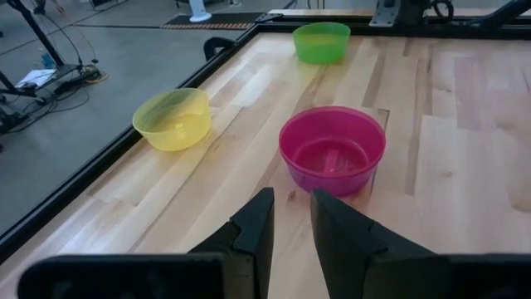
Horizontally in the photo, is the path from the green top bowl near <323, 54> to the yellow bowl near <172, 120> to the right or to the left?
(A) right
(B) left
B
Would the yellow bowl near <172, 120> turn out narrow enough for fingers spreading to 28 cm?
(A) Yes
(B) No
A
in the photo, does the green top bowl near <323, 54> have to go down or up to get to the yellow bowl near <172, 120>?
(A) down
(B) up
A
